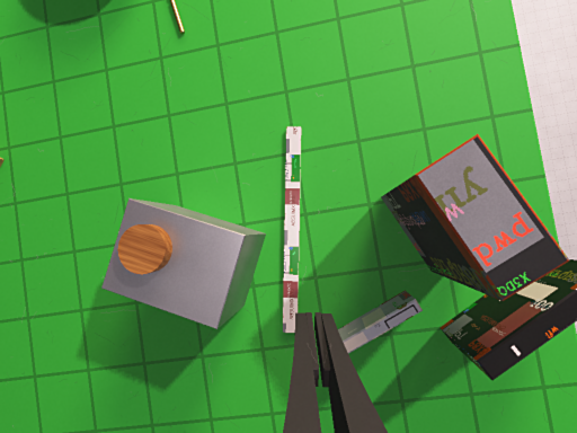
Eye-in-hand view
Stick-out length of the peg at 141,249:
8 mm
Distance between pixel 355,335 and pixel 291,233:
71 mm
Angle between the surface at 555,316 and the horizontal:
1 degree
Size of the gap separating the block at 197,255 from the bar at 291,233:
12 mm
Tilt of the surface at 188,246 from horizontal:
0 degrees
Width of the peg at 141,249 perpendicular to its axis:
24 mm
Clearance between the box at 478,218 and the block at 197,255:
76 mm
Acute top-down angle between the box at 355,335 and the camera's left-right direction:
32 degrees
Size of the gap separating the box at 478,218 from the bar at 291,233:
50 mm
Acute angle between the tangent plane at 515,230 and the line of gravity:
90 degrees
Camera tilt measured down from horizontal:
83 degrees
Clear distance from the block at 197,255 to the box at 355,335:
57 mm
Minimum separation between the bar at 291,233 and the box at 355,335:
20 mm
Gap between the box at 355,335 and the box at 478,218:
19 mm
